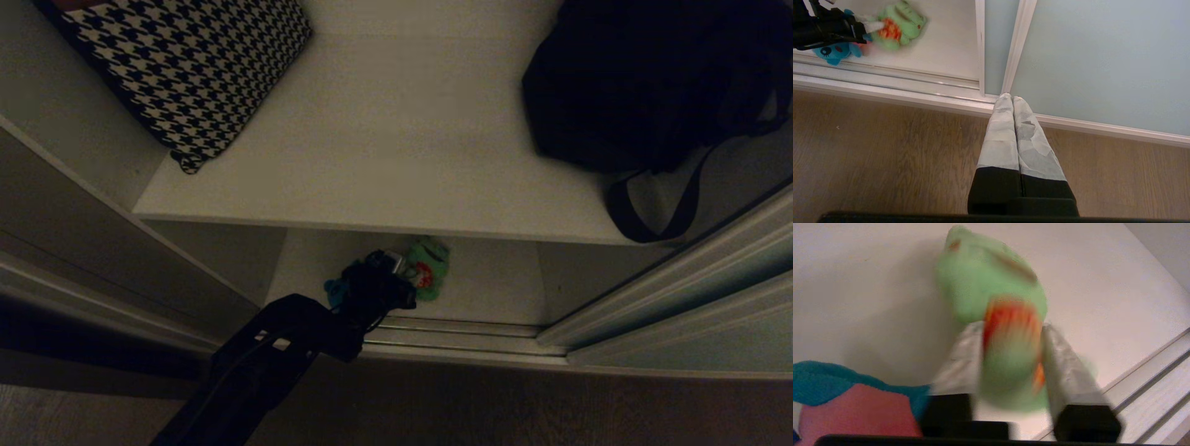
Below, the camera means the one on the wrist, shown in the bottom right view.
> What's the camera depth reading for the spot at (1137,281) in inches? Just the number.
14.1
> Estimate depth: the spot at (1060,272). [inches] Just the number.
13.1
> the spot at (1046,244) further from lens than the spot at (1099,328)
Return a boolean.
True
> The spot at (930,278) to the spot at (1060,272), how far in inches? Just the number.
8.2
